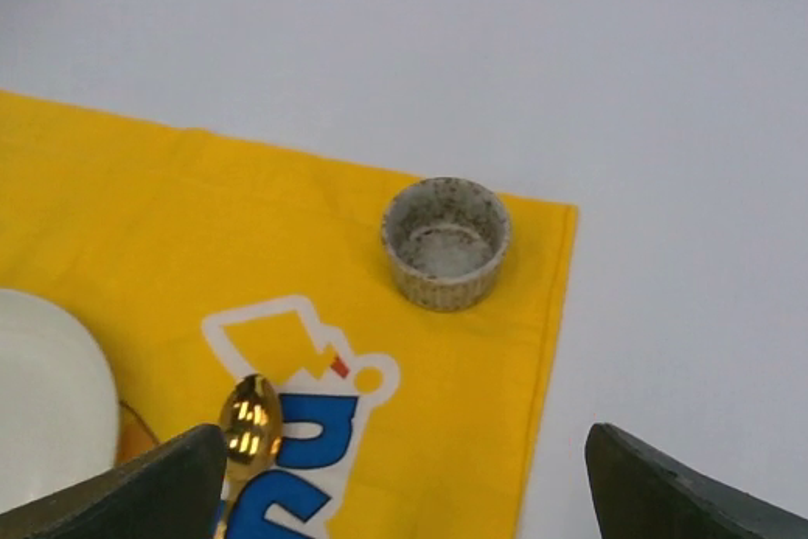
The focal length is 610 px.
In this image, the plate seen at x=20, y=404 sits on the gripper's left.
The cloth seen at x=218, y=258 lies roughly 26.8cm from the fingertips.
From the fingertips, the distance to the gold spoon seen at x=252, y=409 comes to 17.7cm.
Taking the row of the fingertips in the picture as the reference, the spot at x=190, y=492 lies below it.
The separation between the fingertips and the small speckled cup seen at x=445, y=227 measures 24.8cm.
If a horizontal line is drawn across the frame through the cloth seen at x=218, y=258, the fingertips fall below it.
